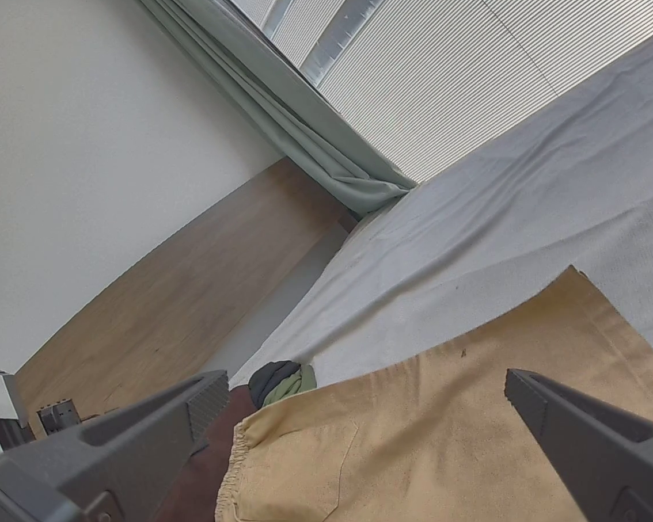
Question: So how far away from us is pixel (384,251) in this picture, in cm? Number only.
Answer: 79.1

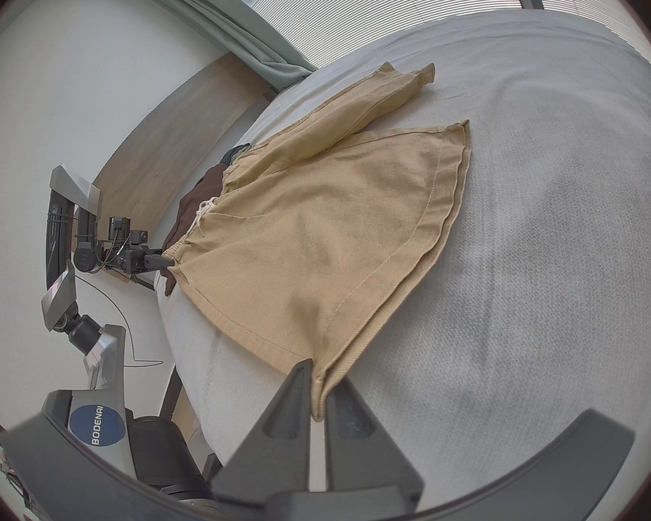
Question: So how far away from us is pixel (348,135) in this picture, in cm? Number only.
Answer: 23.3

